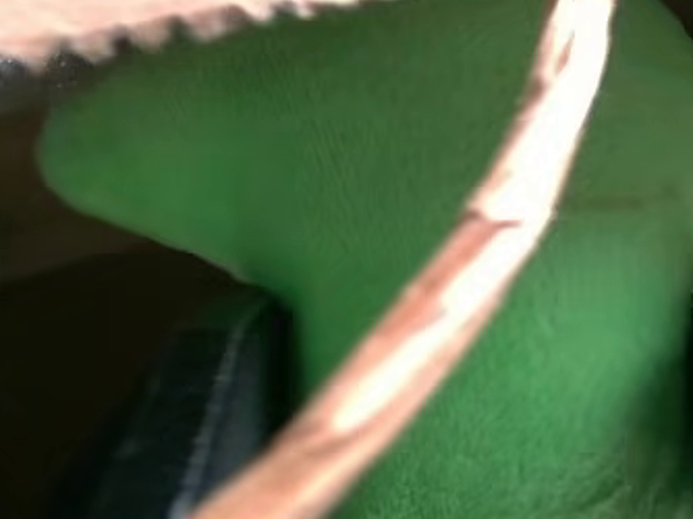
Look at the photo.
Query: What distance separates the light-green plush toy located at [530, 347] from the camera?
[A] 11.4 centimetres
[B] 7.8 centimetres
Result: B
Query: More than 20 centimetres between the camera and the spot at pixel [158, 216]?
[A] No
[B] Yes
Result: A
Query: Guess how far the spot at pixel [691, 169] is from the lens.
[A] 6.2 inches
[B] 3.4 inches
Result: B
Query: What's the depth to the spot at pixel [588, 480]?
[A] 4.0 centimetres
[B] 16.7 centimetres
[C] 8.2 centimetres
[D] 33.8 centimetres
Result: C
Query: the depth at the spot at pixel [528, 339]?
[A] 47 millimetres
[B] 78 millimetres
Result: B
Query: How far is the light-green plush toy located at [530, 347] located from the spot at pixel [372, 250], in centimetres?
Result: 1.9 centimetres.
